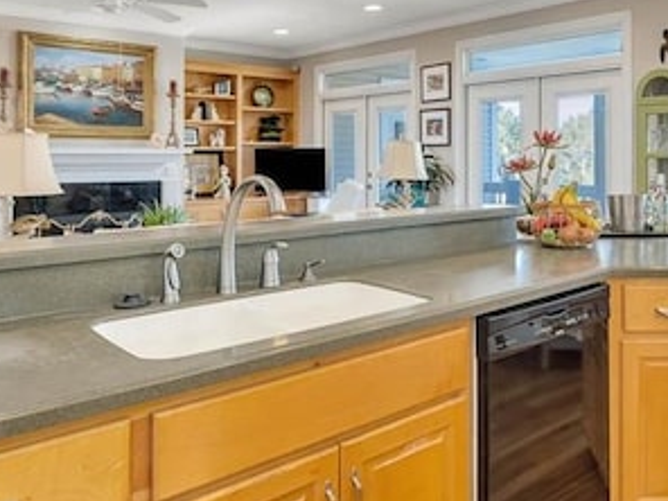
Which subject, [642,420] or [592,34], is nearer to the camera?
[642,420]

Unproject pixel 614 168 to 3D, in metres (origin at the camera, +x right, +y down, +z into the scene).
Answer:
(2.19, -0.64, 5.17)

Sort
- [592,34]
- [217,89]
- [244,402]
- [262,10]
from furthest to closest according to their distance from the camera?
[217,89]
[262,10]
[592,34]
[244,402]

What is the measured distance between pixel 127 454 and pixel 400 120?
649 cm

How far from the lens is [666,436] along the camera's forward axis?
2162mm

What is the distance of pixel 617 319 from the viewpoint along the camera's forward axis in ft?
7.11

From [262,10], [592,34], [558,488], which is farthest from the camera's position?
[262,10]

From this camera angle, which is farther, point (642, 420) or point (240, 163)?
point (240, 163)

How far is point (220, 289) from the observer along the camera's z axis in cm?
204

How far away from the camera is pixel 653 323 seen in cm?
215

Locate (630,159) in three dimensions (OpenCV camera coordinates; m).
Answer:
(2.27, -0.70, 5.05)

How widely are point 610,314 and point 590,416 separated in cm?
33

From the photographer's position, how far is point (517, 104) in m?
6.03

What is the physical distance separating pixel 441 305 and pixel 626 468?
1017mm

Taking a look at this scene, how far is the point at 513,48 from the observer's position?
603 centimetres

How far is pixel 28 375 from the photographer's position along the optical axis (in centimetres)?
133

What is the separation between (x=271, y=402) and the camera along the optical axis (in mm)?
1401

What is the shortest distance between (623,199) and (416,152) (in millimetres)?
1047

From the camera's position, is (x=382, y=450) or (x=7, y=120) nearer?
(x=382, y=450)

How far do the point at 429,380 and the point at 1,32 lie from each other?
6297 mm

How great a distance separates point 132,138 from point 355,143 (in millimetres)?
2281

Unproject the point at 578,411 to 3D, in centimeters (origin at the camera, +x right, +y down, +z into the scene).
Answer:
(75, 49, 205)

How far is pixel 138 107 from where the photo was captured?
24.6 feet
